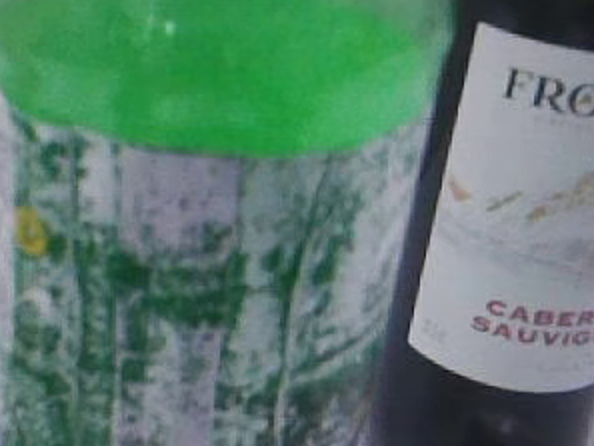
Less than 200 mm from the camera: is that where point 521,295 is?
nope
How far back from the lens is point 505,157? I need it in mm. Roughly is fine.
231
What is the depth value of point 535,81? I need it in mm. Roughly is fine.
220
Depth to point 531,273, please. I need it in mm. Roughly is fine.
238
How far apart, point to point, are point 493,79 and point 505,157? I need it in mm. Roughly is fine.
18
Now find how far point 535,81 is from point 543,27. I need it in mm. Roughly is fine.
12
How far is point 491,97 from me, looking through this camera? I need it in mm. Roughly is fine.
227
